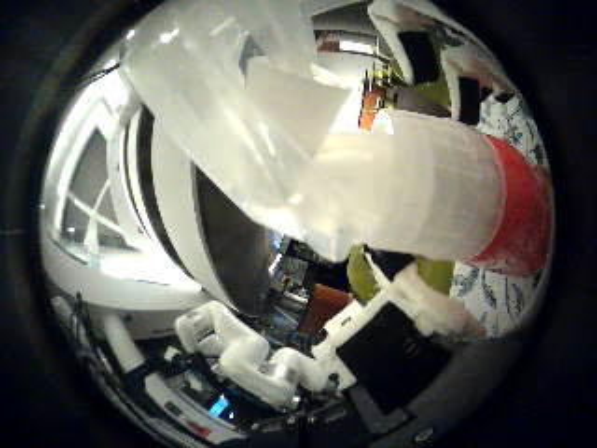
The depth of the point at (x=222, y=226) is 196.4 cm.
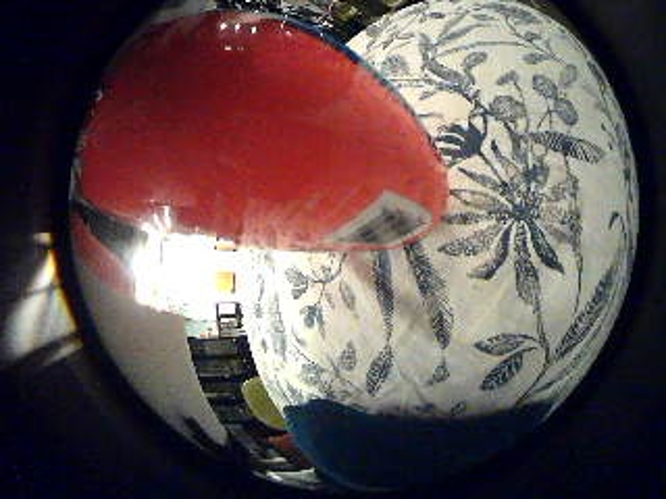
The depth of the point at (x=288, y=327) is 16.4 cm.
